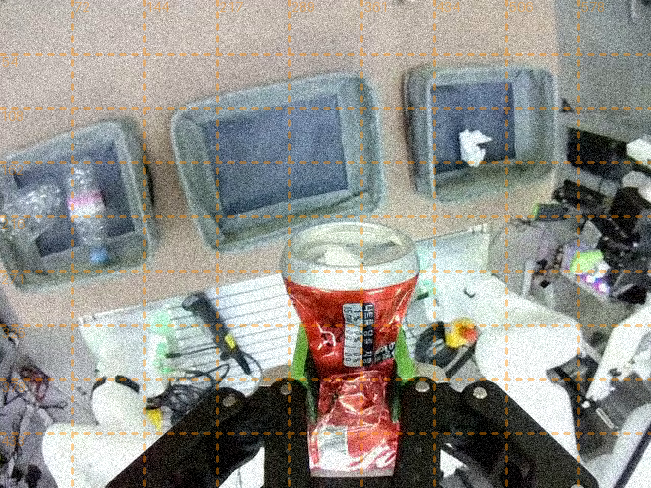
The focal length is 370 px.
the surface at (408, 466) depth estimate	3.2 inches.
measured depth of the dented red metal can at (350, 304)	4.6 inches.
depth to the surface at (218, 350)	33.3 inches.
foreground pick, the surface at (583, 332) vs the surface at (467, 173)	The surface at (467, 173).
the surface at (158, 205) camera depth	21.7 inches.
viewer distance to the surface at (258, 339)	34.8 inches.
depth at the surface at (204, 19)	17.7 inches.
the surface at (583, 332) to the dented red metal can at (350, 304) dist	136.6 inches.
